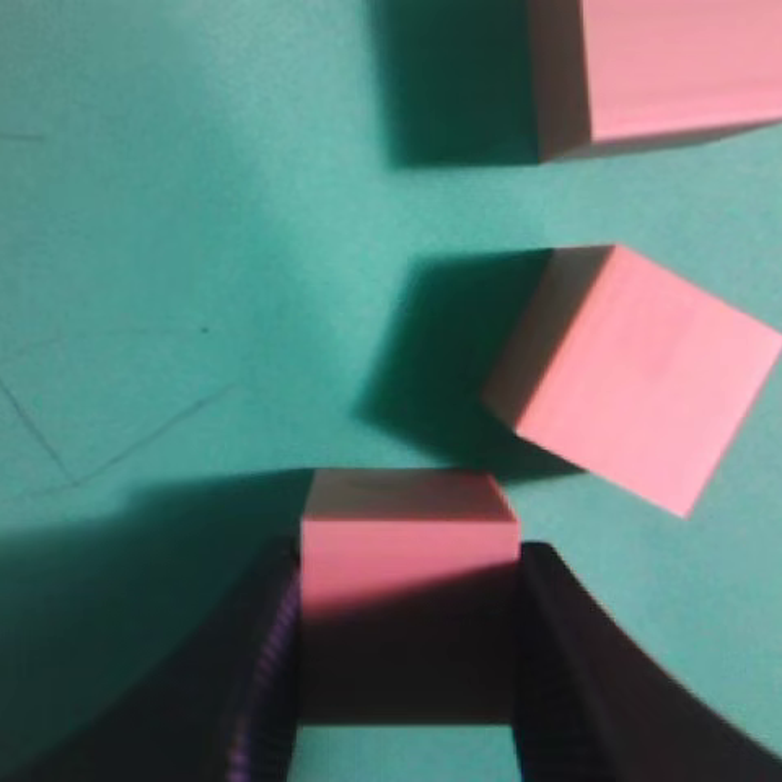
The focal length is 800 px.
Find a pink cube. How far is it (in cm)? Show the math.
Location: (629, 373)
Edge pixels: (524, 315), (736, 430)
Apparent span = √((736 − 524)² + (430 − 315)²) = 241 px
Physical span ≈ 3.8 cm
Distance = focal length × physical span / apparent span = 800 × 3.8 / 241 = 12.6 cm
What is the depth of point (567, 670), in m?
0.09
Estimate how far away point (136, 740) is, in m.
0.07
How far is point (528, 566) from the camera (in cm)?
10.7
